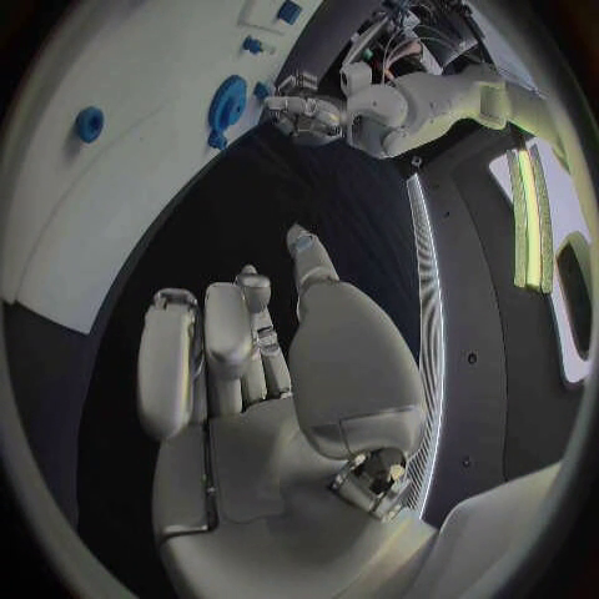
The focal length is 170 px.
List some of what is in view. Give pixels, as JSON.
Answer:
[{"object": "gear", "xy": [228, 102]}]

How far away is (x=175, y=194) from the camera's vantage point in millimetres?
168

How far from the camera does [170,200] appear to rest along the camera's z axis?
0.538ft

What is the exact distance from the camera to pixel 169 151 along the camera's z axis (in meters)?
0.111

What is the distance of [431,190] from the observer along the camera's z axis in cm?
175.0

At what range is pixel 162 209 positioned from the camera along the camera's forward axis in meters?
0.158
